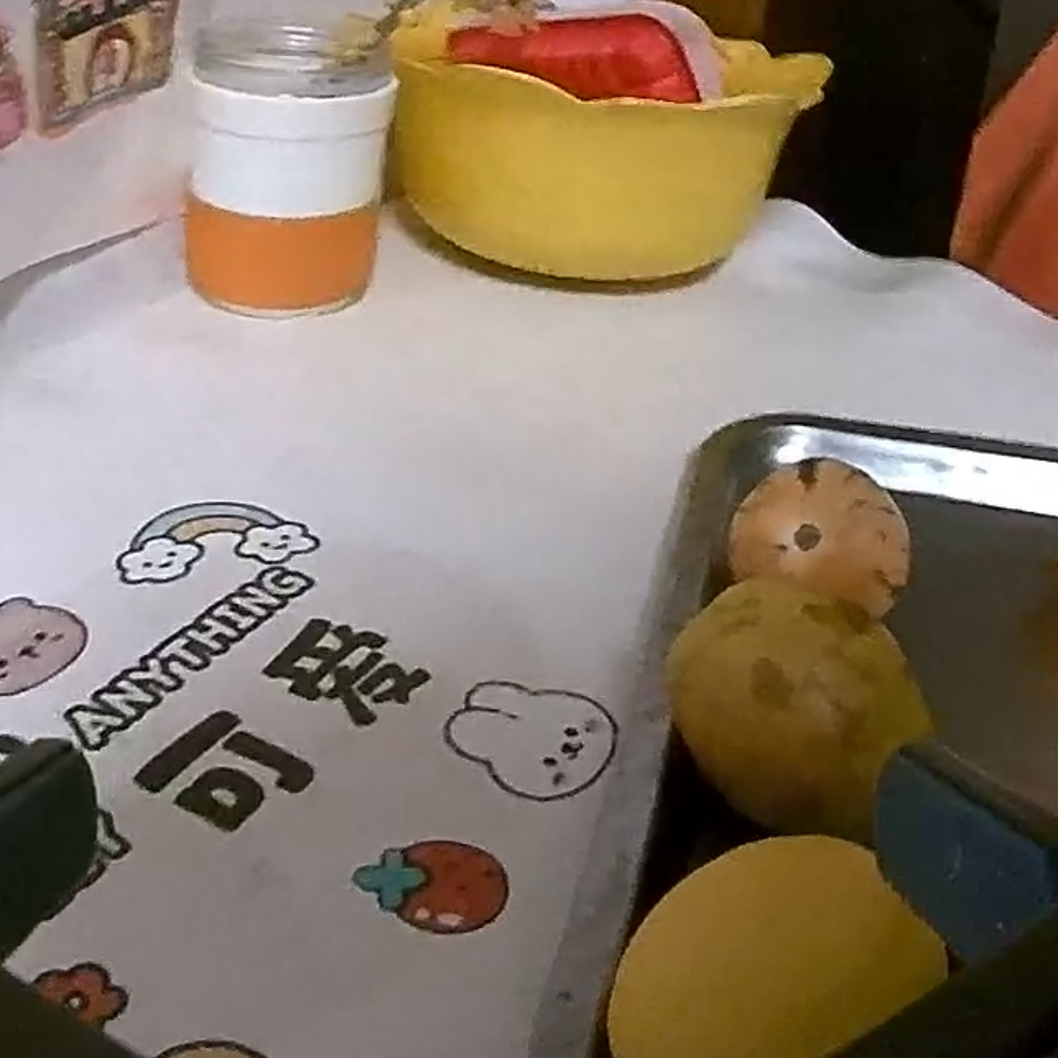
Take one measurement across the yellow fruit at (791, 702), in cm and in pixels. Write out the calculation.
Real size: about 5.0 cm
Edges: (733, 805), (848, 603)
Apparent size = sqrt((848 - 733)^2 + (805 - 603)^2) = 232 px
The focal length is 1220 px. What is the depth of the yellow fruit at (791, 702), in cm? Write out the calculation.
Distance = focal length * real size / apparent size = 1220 * 5.0 / 232 = 26.3 cm
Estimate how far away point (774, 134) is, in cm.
49.9
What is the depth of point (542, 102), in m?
0.457
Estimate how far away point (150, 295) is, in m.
0.480
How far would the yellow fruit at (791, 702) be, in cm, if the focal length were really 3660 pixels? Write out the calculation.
Distance = focal length * real size / apparent size = 3660 * 5.0 / 232 = 78.9 cm
